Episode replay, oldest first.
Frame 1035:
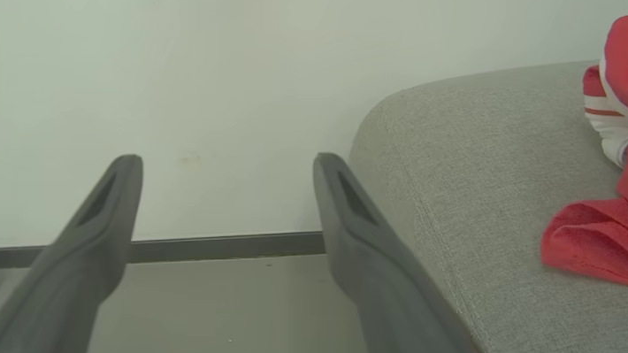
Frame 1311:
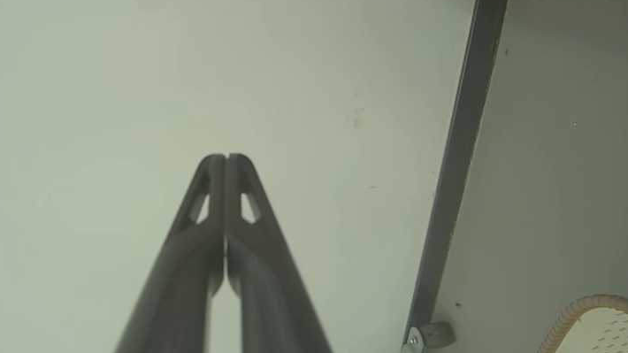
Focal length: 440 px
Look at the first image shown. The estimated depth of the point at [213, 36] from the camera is 21.6 in.
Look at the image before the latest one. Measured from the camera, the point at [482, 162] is 14.6 in away.
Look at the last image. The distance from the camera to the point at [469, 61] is 26.5 in.
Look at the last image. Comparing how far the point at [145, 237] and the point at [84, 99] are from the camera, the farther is the point at [145, 237].
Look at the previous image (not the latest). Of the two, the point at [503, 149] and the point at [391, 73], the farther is the point at [391, 73].
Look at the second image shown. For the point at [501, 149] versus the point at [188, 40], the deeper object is the point at [501, 149].
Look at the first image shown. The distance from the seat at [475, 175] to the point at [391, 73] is 10.5 in.
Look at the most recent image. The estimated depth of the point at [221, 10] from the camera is 21.2 in.
